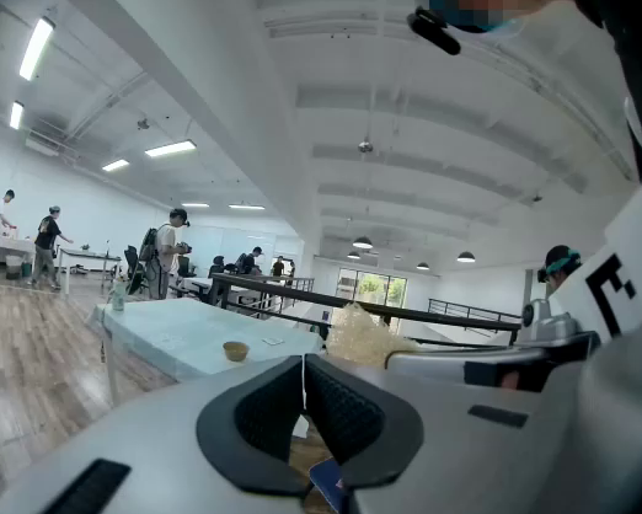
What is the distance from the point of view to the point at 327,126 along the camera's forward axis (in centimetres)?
284.7

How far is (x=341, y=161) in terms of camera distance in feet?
12.404

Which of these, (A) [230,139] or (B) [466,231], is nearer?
(A) [230,139]

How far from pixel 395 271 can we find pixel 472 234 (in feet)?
9.468

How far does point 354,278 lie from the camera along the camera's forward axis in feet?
21.837

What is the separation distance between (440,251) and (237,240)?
7.181m

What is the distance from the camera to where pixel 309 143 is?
3355 millimetres

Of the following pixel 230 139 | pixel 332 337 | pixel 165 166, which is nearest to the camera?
pixel 332 337

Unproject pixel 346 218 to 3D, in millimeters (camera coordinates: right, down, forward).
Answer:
(826, -1265, 5993)

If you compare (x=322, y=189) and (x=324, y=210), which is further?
(x=324, y=210)

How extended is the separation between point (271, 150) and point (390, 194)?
12.174 ft

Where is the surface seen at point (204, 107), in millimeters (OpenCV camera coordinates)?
(-752, -1031, 920)

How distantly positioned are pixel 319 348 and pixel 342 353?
3.313 ft

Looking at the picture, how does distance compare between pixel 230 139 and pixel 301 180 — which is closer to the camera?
pixel 230 139

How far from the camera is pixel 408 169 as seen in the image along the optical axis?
3.418 meters

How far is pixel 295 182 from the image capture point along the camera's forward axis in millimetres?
3294

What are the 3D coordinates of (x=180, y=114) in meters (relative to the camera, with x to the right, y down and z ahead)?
(-2.282, -2.454, 2.172)

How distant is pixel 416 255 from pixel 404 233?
37.98 inches

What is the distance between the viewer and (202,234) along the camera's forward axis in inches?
206.59

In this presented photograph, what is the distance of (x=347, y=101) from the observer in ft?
7.010

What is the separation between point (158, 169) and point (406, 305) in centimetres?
925.2

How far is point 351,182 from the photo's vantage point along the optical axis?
4.531 metres

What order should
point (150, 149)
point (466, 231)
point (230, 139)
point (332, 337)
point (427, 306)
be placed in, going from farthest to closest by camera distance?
point (427, 306)
point (466, 231)
point (150, 149)
point (230, 139)
point (332, 337)
